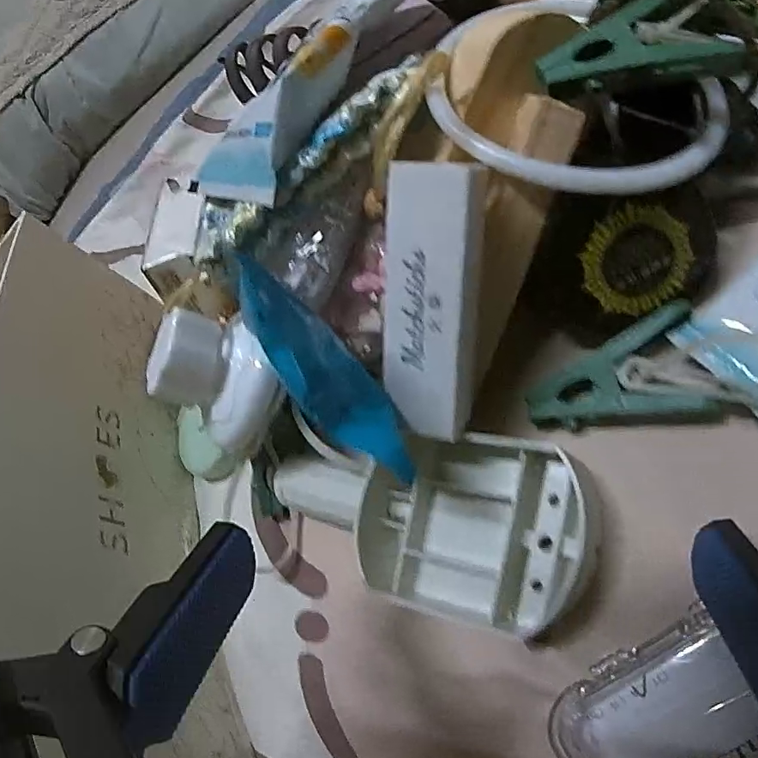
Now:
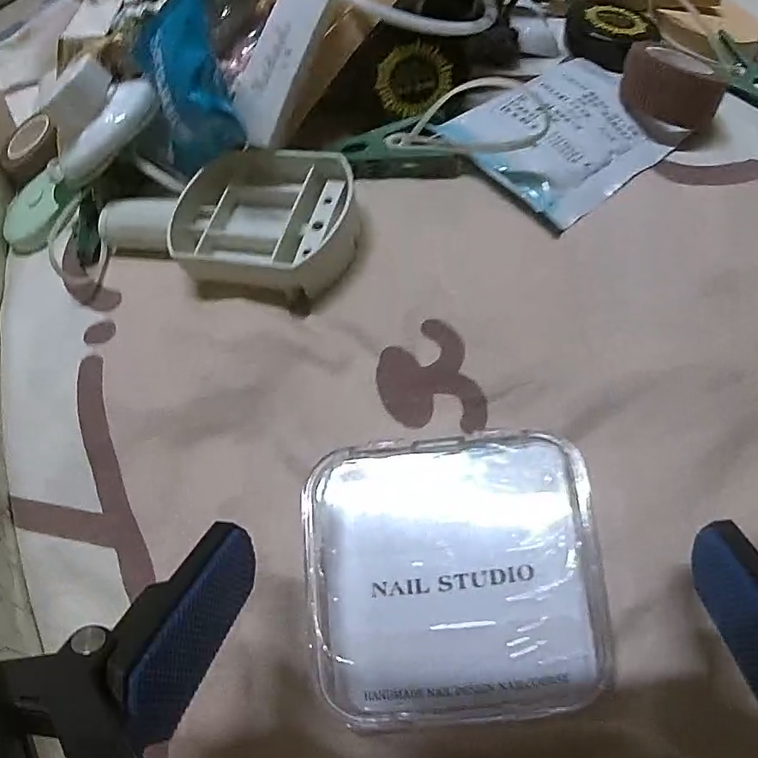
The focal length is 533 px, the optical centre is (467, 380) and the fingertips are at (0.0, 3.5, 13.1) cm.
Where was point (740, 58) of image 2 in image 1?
out of view
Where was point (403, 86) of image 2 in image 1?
[623, 276]
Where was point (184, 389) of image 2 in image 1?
[418, 717]
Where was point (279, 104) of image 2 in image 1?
[450, 381]
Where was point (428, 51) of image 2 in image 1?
[646, 212]
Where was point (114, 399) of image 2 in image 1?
[343, 705]
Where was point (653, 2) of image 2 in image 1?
out of view
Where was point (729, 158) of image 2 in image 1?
out of view
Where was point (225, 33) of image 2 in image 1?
[337, 248]
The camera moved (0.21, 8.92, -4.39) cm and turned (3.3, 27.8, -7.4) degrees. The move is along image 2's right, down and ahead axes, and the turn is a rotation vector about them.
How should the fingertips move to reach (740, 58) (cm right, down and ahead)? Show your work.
Same point in image 1: out of view, so can't triangulate
Depth by eye ≈ 18.9 cm
Right of the camera ≈ 12.7 cm
Down from the camera ≈ -14.9 cm
Offset = (right, down, depth) - fingertips = (12.7, -14.9, 18.9) - (0.0, 3.5, 13.1) = (12.7, -18.4, 5.8) cm
Between the fingers? no
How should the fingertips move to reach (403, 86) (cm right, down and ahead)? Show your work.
Same point in image 1: (623, 276)
Lens distortion: too large to triangulate
Depth by eye ≈ 16.8 cm
Right of the camera ≈ -2.3 cm
Down from the camera ≈ -10.5 cm
Offset = (right, down, depth) - fingertips = (-2.3, -10.5, 16.8) - (0.0, 3.5, 13.1) = (-2.3, -14.0, 3.7) cm
Between the fingers? no
